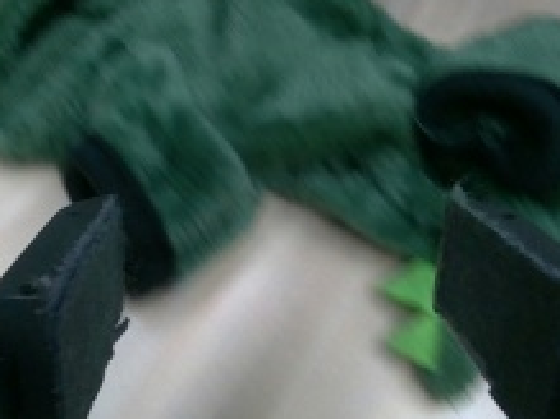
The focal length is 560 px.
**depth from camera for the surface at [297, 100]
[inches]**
roughly 6.4 inches

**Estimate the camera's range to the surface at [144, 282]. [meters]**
roughly 0.160 meters

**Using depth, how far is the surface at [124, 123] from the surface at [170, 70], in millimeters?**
roughly 23 millimeters

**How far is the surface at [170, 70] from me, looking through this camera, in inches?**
roughly 6.5 inches

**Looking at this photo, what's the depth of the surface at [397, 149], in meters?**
roughly 0.173 meters

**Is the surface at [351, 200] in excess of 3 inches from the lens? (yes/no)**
yes

